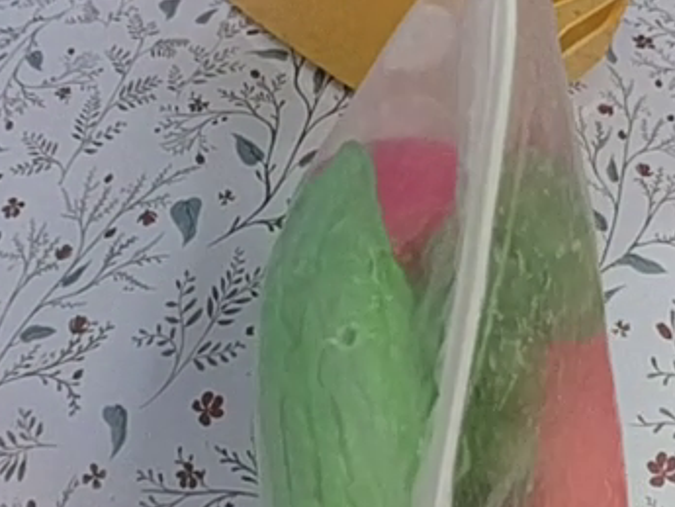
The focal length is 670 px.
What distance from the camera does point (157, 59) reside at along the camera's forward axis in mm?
478

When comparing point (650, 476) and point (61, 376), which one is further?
point (61, 376)

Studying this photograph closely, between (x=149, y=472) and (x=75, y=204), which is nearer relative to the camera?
(x=149, y=472)

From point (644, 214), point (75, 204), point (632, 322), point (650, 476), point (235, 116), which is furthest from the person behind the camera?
point (235, 116)

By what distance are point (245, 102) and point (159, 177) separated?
0.080m

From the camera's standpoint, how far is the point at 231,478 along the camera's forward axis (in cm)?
30.2

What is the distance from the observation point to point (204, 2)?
51.6 centimetres

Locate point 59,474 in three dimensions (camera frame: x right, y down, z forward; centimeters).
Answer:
(-14.3, 10.9, 30.6)

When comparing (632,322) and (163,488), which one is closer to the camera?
(163,488)

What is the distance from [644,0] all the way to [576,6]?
24.5 centimetres

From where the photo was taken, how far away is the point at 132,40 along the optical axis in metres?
0.494

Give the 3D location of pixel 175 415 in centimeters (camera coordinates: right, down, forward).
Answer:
(-8.2, 8.0, 32.2)

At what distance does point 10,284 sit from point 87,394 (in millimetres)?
94

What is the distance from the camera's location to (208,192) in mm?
401

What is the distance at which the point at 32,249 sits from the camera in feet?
1.263

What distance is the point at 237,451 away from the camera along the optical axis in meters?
0.310

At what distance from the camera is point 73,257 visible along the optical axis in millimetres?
380

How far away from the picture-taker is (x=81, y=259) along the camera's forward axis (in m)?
0.378

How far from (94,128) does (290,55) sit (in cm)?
14.8

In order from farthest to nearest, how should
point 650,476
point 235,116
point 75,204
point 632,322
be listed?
1. point 235,116
2. point 75,204
3. point 632,322
4. point 650,476

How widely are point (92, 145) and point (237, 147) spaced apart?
10.3cm

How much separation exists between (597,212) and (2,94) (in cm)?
44.0

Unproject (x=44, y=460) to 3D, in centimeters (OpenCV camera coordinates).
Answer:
(-15.3, 10.4, 31.1)
